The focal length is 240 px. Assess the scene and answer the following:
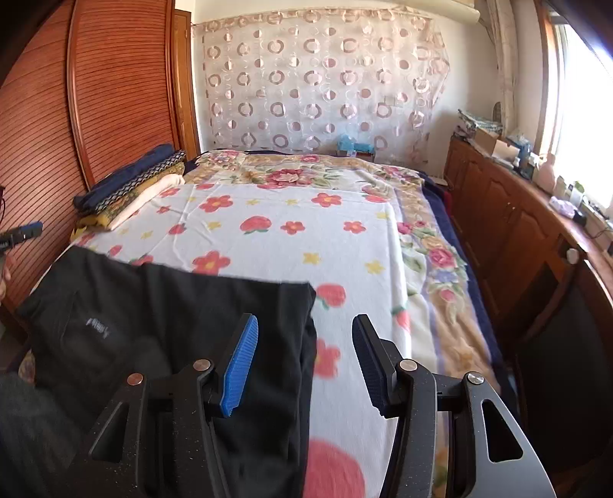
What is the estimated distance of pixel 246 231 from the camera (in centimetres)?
35.0

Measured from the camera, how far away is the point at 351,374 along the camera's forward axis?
0.187 metres

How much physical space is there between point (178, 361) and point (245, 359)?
13.0cm

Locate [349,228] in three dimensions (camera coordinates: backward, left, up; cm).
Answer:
(-35.5, -6.9, 5.3)

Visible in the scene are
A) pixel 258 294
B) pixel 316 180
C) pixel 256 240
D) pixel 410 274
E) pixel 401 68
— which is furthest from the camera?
pixel 401 68

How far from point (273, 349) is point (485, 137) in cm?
181.5

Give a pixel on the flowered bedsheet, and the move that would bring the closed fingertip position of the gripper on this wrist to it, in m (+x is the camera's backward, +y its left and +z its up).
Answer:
[290,214], offset (-0.257, 0.023, 0.118)

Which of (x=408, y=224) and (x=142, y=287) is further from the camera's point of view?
(x=408, y=224)

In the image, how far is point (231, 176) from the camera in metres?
1.122

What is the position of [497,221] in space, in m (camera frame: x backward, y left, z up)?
(-1.028, -1.113, 0.242)

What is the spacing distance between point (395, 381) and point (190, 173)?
1.342 meters

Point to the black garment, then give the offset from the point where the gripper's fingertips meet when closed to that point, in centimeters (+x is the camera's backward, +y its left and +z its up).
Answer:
(161, 318), offset (-8.1, 14.8, -1.9)

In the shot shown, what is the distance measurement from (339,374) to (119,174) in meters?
0.593

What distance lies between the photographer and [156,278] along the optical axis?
248 mm

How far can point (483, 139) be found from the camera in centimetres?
113.9

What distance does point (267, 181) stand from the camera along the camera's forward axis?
109.0cm

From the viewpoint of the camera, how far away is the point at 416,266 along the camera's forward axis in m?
0.642

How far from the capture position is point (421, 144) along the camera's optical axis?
1.704 m

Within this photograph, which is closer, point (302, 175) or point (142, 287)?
point (142, 287)
